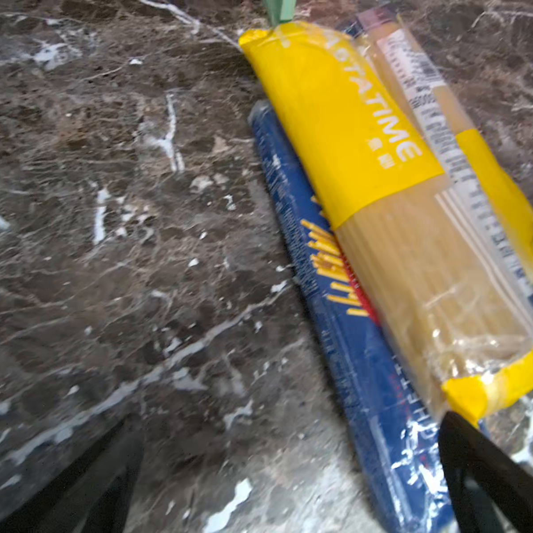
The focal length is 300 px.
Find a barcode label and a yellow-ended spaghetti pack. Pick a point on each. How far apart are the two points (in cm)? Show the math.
Barcode label: pixel (417, 74), depth ≈ 22.7 cm
Yellow-ended spaghetti pack: pixel (471, 332), depth ≈ 15.2 cm
Offset in the image plane ≈ 16.5 cm
Depth offset = 22.7 − 15.2 = 7.5 cm
Distance = √(offset in the image plane² + depth offset²) = √(16.5² + 7.5²) = 18.1 cm
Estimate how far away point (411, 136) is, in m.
0.194
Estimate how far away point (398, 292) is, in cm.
16.4
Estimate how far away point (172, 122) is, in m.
0.240
